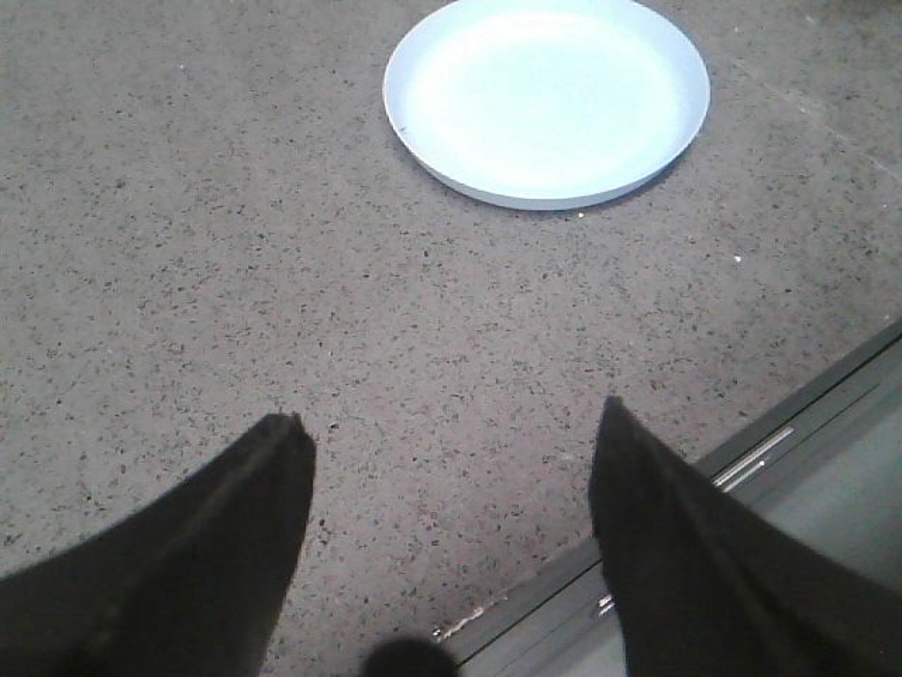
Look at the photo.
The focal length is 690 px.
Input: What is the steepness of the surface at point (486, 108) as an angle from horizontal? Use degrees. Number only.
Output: 1
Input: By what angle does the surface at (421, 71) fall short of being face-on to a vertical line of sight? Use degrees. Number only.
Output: 26
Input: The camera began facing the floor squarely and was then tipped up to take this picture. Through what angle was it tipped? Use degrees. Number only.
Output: 31
